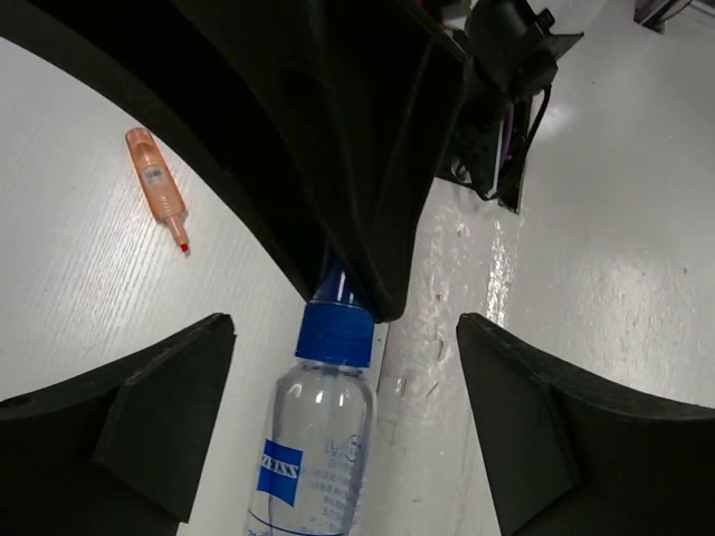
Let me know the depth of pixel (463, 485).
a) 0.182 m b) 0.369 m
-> b) 0.369 m
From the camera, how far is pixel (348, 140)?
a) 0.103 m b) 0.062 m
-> a) 0.103 m
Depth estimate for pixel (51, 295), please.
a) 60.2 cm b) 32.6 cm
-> b) 32.6 cm
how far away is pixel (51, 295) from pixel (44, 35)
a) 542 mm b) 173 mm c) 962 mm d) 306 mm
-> d) 306 mm
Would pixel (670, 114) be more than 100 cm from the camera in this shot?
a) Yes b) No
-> b) No
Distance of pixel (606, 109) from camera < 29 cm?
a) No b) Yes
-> a) No
